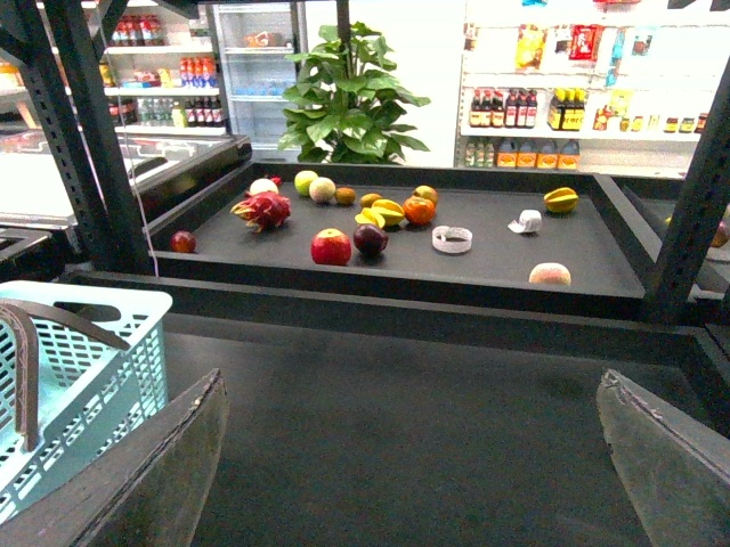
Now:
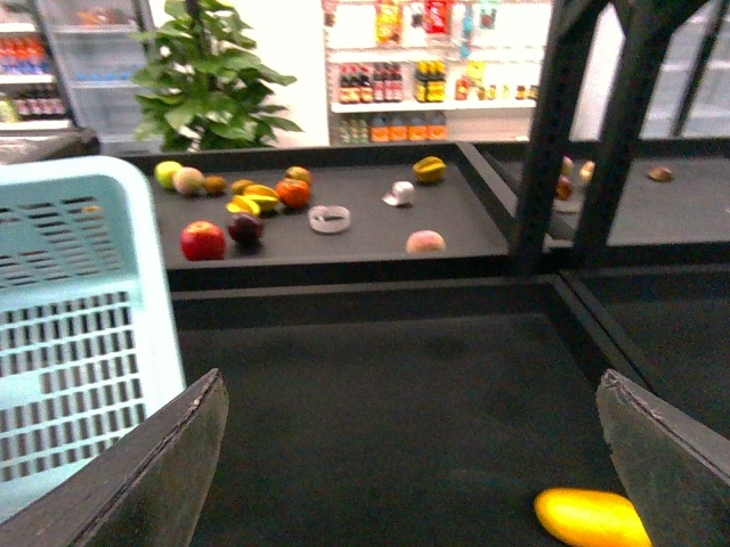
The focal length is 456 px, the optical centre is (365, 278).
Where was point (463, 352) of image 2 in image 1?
[581, 394]
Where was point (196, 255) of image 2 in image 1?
[323, 259]
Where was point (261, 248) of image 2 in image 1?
[383, 260]
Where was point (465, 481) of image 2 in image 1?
[572, 530]
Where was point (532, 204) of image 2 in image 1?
[682, 248]
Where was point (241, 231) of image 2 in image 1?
[366, 242]
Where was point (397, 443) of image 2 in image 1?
[500, 475]
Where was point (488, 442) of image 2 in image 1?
[601, 495]
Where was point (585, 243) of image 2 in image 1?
out of view
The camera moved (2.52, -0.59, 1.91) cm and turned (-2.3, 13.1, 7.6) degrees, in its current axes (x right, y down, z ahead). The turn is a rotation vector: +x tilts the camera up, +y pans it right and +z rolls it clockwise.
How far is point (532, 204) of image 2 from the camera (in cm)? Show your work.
Same point in image 1: (682, 248)
Lens distortion: small
Without the rotation = (682, 248) rotated by (2.3, -13.1, -7.6) degrees = (541, 203)
Disparity in x = 541 - 532 = 9 px, too small to triangulate
Depth by eye ≈ 76.4 cm
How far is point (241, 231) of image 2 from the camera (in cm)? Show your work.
Same point in image 1: (366, 242)
Lens distortion: small
Without the rotation = (366, 242) rotated by (2.3, -13.1, -7.6) degrees = (254, 230)
Disparity in x = 254 - 241 = 13 px
Pixels from centre = 254 - 365 = -111 px
Depth = (focal length * move right - pixels from centre * move ahead) / disparity = (456 * 2.52 - (-111) * 1.91) / 13 = (1149.12 - (-212.01)) / 13 = 1361.13 / 13 = 104.7 cm
